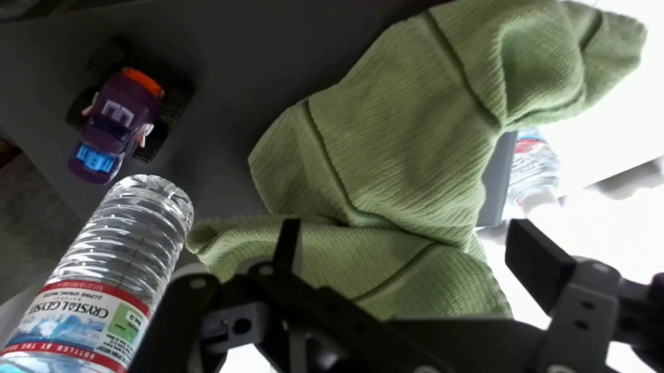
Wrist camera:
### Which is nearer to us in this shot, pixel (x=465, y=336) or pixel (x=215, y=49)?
Pixel (x=465, y=336).

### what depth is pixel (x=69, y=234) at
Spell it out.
Eighty-eight centimetres.

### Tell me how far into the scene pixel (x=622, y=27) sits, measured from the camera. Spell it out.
Twenty centimetres.

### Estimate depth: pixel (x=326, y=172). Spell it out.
Twenty-three centimetres.

